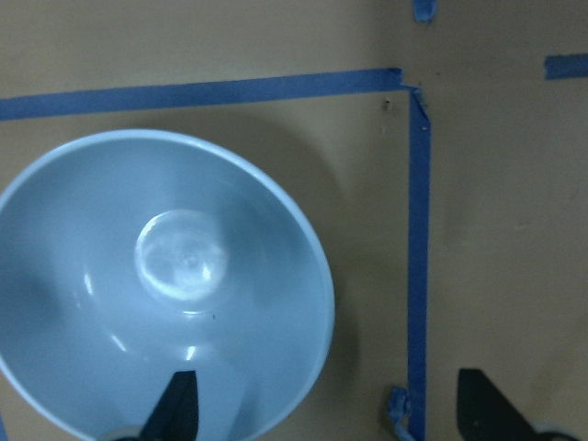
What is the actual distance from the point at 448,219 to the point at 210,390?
0.457 ft

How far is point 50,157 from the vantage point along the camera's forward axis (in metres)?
0.150

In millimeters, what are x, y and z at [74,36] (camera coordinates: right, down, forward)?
(-97, -80, 184)

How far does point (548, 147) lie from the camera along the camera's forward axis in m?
0.197

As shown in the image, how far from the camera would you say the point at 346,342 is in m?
0.224

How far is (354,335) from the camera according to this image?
0.732 feet

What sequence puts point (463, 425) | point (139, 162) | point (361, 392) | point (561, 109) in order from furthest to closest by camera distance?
point (361, 392)
point (561, 109)
point (139, 162)
point (463, 425)

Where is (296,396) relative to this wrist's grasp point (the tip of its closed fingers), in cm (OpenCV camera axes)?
(-1.3, 1.2, 0.9)

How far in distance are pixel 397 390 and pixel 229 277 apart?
0.363ft

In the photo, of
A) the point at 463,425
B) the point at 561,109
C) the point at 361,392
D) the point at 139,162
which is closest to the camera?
the point at 463,425

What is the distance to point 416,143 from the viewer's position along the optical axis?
19.6cm

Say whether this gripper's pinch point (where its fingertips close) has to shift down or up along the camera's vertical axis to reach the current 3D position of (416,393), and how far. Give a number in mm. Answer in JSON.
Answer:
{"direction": "down", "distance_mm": 37}

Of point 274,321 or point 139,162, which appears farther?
point 274,321

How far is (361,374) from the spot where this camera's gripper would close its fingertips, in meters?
0.077

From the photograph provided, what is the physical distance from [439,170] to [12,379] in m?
0.202

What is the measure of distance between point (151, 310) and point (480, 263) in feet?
0.548

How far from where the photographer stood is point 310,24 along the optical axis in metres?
0.183

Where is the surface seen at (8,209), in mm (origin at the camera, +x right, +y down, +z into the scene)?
(-106, -4, 156)

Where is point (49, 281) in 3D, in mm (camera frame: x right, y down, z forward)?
(-108, 27, 185)

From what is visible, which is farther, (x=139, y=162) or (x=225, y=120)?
(x=225, y=120)

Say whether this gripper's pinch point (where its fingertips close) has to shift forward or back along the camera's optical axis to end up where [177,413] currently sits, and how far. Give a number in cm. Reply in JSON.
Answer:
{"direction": "back", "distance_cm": 3.9}

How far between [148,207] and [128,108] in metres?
0.045

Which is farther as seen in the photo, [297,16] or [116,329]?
[116,329]

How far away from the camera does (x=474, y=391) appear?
0.131 meters

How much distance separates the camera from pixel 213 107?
0.630 ft

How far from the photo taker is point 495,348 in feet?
0.739

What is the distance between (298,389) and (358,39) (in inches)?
5.86
